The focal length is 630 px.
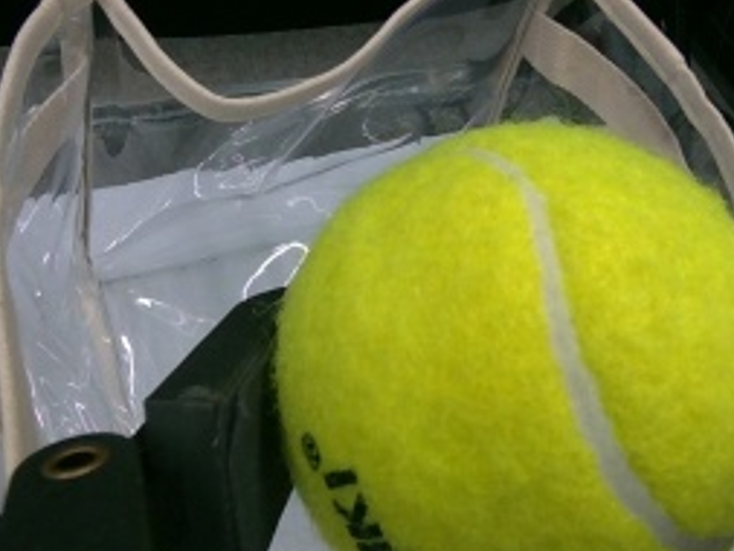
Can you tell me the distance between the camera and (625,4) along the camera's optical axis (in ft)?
0.791

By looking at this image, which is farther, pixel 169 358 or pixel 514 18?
pixel 169 358

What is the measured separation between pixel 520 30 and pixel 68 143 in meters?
0.198

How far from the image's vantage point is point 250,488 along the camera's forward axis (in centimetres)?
7.4

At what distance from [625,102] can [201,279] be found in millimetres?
262

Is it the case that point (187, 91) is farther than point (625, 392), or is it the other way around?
point (187, 91)

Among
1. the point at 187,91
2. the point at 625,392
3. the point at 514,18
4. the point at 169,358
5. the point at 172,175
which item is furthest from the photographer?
the point at 172,175

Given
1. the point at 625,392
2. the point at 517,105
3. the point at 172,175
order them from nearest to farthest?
1. the point at 625,392
2. the point at 517,105
3. the point at 172,175

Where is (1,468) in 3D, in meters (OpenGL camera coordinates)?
(-0.179, -0.096, -0.340)

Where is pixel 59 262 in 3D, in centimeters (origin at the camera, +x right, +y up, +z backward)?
(-15.9, 0.7, -35.9)

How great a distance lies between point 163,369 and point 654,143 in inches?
11.13

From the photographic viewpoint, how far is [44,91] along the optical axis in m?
0.236

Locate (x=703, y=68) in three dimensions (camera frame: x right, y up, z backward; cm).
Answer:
(83.9, 52.1, -147.5)

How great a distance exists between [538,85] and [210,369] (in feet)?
0.929

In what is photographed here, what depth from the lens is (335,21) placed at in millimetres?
1292

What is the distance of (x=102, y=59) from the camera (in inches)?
9.80

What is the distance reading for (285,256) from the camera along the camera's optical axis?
1.354 feet

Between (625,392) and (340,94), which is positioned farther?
(340,94)

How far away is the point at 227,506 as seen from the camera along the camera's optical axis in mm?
70

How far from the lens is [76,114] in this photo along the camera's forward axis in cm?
26.0

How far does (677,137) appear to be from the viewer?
0.248m

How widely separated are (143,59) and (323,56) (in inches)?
43.55

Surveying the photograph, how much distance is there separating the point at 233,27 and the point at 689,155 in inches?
46.38
